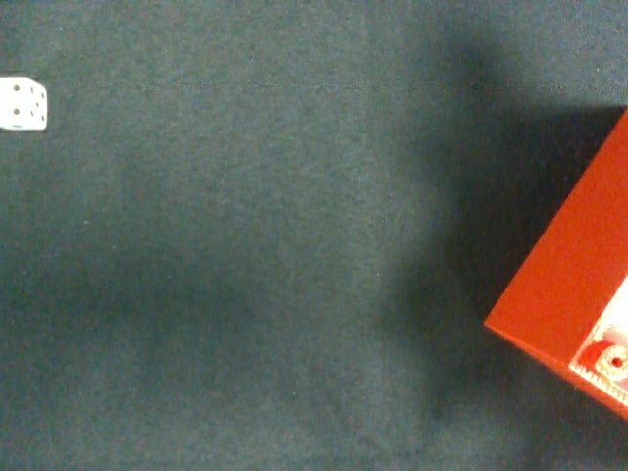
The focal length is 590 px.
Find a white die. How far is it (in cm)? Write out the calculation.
Pixel: (22, 104)
Opposite edges: (24, 77), (24, 130)
Apparent size = 130 − 77 = 53 px
Real size ≈ 1.9 cm
Depth = focal length × real size / apparent size = 590 × 1.9 / 53 = 21.2 cm
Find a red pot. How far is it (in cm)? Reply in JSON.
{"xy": [563, 295], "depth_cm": 17.9}
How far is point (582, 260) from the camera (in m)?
0.183
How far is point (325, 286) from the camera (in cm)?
23.0
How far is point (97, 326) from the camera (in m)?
0.232
